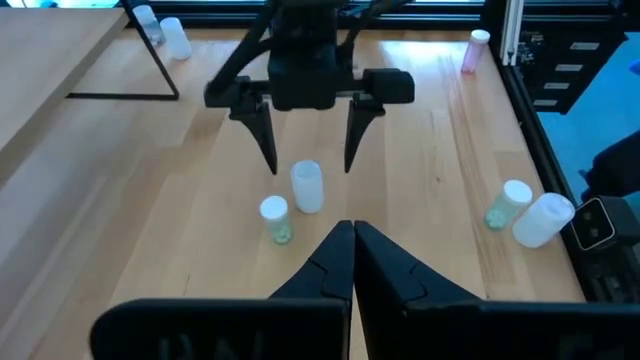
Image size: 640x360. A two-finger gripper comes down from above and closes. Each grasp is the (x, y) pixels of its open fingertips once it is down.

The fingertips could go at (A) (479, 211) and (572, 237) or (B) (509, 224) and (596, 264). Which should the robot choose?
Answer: A

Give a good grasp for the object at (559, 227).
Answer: [[480, 201], [569, 234]]

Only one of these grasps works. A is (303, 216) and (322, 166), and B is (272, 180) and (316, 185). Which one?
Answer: A

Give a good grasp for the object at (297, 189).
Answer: [[285, 189], [331, 187]]

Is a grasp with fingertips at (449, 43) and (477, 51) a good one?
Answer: No

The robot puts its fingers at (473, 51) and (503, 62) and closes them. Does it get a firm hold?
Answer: No

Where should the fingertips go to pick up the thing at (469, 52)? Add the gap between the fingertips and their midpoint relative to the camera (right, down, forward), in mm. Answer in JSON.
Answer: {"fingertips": [[460, 49], [487, 57]], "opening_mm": 46, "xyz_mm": [246, -211, 522]}

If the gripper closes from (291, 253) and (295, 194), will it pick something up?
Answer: No

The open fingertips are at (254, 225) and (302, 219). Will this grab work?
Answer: Yes

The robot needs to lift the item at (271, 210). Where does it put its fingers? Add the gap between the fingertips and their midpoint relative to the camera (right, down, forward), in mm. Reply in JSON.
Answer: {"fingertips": [[256, 229], [300, 215]], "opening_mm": 48, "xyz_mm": [-47, 42, 340]}

